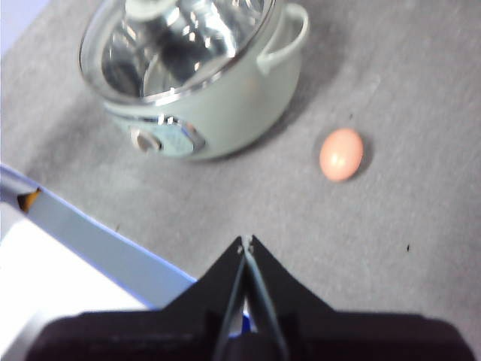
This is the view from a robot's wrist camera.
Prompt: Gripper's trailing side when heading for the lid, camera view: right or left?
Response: Right.

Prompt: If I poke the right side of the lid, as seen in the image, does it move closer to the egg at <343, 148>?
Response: No.

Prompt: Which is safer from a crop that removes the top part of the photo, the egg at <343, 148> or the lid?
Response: The egg.

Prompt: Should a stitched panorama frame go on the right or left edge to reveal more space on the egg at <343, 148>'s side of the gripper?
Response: Right.

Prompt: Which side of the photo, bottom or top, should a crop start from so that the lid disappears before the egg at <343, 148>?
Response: Top.

